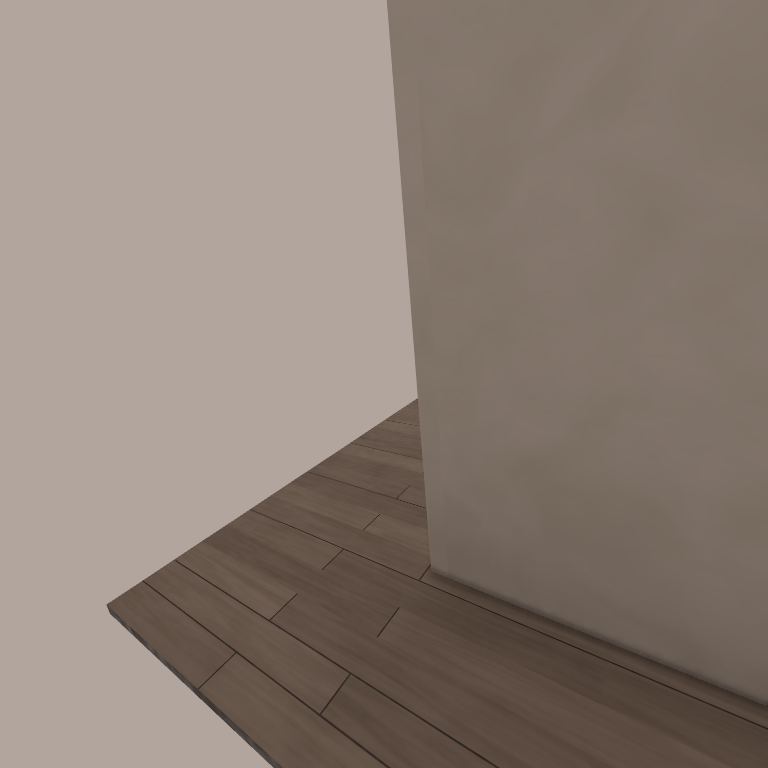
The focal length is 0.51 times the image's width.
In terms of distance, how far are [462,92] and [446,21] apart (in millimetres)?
173

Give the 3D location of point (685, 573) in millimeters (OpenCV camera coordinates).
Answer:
(849, 534, 1148)

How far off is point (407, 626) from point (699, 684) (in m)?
0.89

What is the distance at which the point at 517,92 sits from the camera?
102.2 centimetres

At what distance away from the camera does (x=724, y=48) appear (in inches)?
31.60

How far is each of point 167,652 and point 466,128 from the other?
1.99m

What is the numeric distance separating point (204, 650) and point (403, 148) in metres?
1.84

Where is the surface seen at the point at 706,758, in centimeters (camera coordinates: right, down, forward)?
(82.0, 95.3, 103.6)

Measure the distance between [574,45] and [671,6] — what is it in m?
0.18

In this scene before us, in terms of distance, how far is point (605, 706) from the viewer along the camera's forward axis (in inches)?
46.15

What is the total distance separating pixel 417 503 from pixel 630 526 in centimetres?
116.4

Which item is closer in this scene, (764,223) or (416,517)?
(764,223)

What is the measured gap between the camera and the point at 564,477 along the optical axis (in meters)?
1.26

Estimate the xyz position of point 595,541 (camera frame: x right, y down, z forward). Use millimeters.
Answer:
(659, 491, 1270)

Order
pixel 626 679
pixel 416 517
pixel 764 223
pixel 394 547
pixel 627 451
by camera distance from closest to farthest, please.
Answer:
pixel 764 223 < pixel 627 451 < pixel 626 679 < pixel 394 547 < pixel 416 517

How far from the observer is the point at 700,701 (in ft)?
3.81

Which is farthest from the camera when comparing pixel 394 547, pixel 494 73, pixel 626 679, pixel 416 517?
pixel 416 517

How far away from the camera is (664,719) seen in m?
1.13

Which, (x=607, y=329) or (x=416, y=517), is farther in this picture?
(x=416, y=517)

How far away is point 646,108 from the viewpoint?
2.935ft

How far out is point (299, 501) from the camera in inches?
91.73

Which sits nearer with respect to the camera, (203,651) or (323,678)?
(323,678)

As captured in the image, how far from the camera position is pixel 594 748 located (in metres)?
1.08
